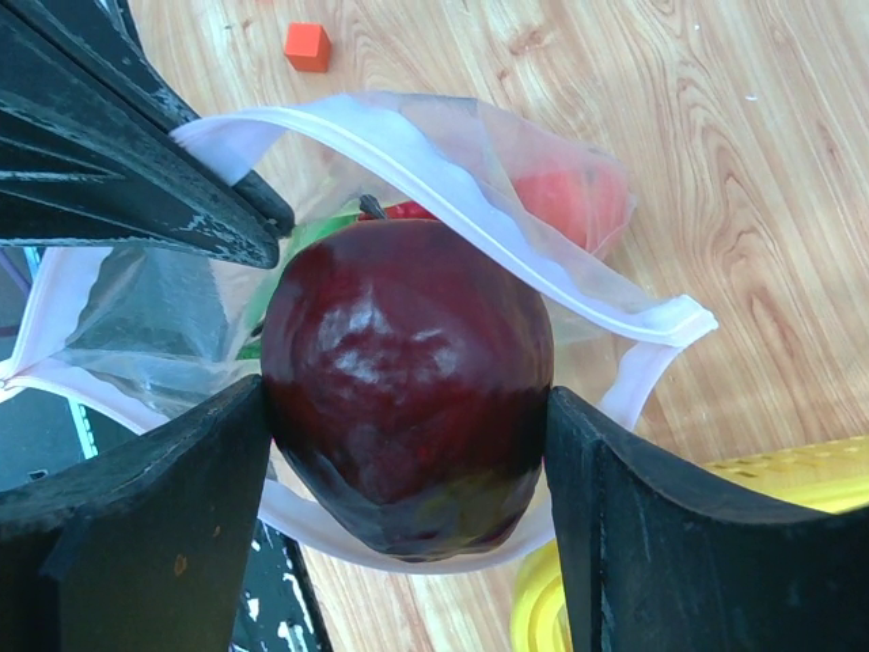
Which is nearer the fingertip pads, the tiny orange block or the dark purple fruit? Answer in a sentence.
The dark purple fruit is closer.
